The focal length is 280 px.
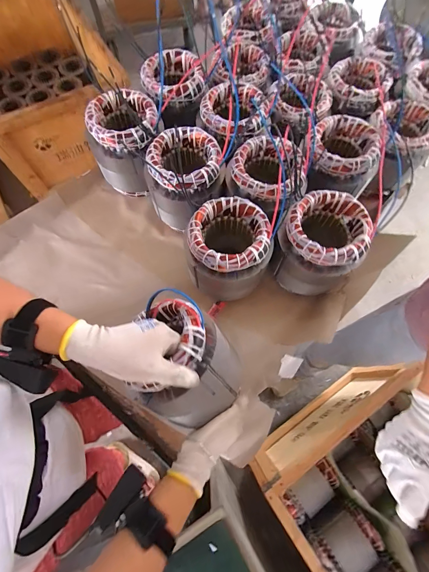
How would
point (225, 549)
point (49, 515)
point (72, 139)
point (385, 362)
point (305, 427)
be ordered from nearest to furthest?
point (49, 515) → point (225, 549) → point (385, 362) → point (305, 427) → point (72, 139)

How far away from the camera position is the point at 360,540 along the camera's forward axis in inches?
31.18

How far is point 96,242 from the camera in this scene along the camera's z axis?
2.093 feet

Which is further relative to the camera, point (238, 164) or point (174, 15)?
point (174, 15)

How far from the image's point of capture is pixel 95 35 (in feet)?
3.96

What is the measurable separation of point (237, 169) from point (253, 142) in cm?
6.9

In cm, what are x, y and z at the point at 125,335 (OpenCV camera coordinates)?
(-10.3, 5.8, 32.0)

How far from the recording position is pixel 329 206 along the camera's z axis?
49.5 cm

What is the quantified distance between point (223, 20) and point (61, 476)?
992 millimetres

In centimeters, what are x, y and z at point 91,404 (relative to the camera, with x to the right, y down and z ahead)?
(-26.8, 25.7, 60.1)

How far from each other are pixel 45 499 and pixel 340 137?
30.62 inches

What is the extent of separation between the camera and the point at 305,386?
1.29 metres

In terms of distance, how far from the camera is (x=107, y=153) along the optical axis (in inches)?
22.84

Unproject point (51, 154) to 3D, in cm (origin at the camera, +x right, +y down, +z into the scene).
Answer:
(-76.1, -61.3, 129.1)

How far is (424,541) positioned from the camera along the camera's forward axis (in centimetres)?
95.1

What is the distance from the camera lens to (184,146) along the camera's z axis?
21.71 inches

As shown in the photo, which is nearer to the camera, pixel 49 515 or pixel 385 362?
pixel 49 515

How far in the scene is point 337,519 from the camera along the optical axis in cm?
83.7

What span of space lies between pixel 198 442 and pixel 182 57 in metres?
0.75

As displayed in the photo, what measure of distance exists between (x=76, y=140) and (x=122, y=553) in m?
1.46

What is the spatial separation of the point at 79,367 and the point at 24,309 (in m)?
0.23

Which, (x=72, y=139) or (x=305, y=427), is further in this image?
(x=72, y=139)

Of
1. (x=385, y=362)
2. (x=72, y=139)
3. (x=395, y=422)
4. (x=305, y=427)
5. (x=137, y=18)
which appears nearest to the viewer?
(x=395, y=422)
